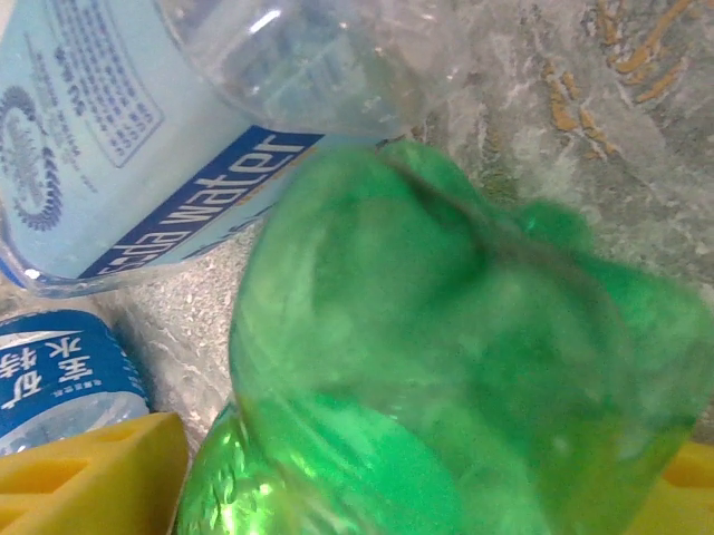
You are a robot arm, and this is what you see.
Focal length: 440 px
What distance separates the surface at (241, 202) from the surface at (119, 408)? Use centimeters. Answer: 11.7 cm
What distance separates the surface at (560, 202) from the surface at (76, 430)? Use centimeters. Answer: 17.0 cm
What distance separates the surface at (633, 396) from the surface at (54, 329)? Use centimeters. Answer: 18.9 cm
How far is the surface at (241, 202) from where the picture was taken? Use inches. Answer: 3.8 in
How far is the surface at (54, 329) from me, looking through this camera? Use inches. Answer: 6.6 in
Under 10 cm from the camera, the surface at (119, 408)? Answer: no
